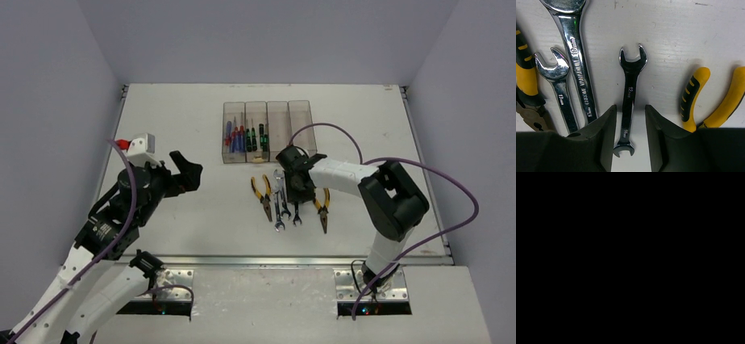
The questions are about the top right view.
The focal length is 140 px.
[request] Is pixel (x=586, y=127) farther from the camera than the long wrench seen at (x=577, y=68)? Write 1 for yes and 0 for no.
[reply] 0
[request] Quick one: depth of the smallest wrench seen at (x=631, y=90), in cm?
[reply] 13.5
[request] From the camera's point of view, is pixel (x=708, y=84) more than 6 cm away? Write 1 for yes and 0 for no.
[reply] 1
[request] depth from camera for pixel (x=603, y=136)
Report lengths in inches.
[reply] 3.2
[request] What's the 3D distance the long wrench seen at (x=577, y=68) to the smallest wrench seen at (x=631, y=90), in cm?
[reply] 5.2
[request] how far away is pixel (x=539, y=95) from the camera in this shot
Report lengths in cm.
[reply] 13.6
